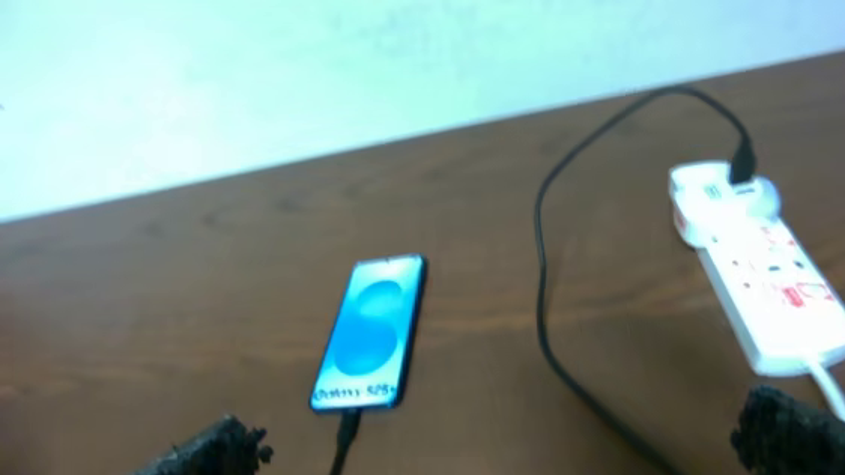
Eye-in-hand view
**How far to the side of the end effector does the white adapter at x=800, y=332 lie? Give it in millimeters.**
Estimate: 199 mm to the right.

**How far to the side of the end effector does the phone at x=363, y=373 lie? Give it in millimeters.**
Estimate: 90 mm to the left.

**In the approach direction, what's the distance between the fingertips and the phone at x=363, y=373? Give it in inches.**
9.5 in.

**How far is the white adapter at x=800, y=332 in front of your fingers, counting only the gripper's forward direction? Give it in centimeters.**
Approx. 18.5 cm.

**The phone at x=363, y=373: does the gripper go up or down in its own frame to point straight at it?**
It's down in the gripper's frame.

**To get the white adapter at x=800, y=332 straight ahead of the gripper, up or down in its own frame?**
Shift down.

